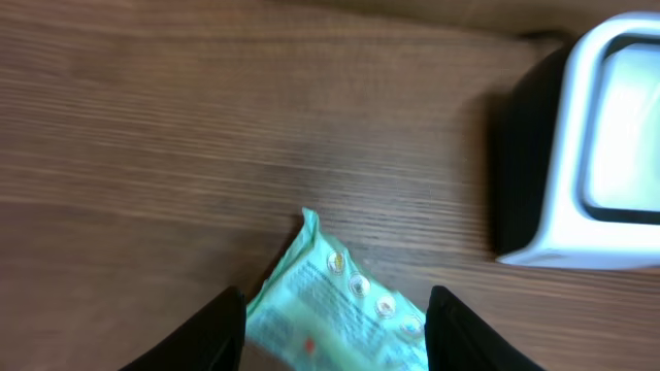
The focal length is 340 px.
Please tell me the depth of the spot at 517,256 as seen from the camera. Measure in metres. 0.187 m from the camera.
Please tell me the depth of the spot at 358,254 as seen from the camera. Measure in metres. 0.210 m from the camera.
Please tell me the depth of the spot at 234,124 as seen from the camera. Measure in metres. 0.223 m from the camera.
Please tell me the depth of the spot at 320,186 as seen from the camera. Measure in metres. 0.218 m from the camera.
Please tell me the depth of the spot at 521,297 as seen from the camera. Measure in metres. 0.211 m from the camera.
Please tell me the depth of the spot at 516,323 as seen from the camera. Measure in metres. 0.208 m from the camera.
